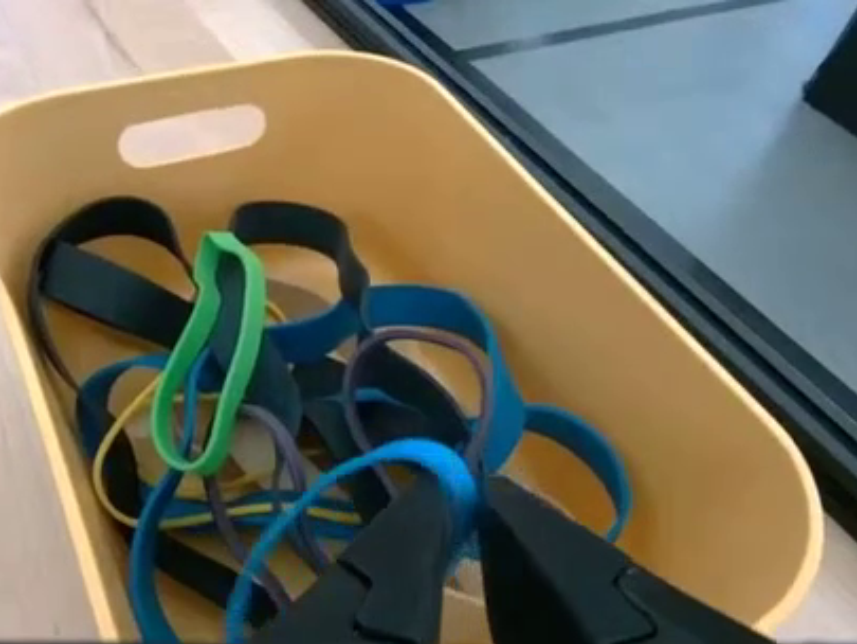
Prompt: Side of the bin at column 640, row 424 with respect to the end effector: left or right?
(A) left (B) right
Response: (B)

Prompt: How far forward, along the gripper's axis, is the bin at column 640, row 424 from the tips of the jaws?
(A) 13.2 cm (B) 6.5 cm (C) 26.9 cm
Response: (B)

